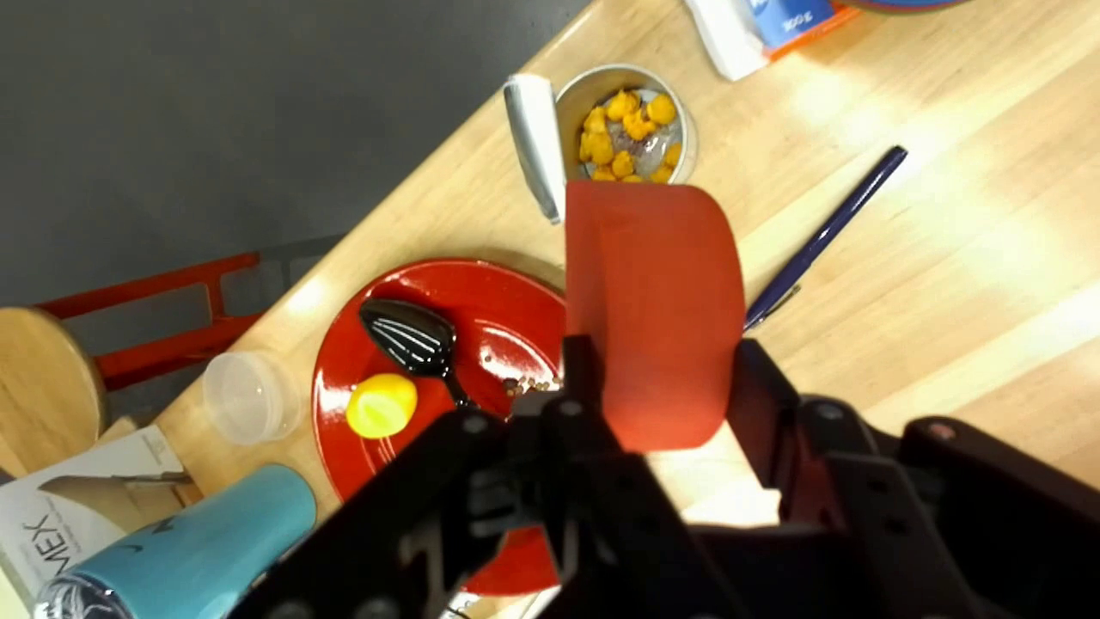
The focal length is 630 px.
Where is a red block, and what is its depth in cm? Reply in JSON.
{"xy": [675, 301], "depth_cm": 15.3}
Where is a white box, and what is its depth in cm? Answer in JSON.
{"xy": [35, 520], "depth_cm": 48.9}
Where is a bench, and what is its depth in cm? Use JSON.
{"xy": [962, 283], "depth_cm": 37.8}
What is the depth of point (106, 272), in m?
2.12
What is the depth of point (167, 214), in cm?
199.5
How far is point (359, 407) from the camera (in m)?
0.48
